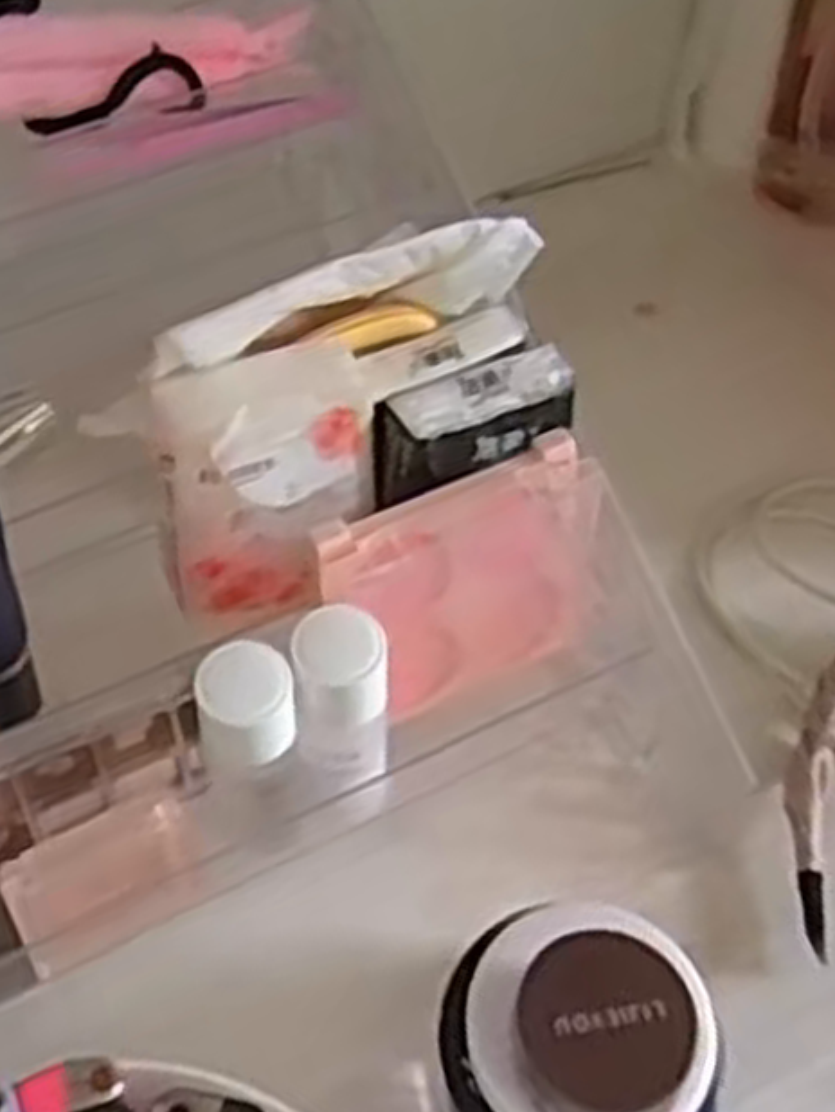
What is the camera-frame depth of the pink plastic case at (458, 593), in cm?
38.6
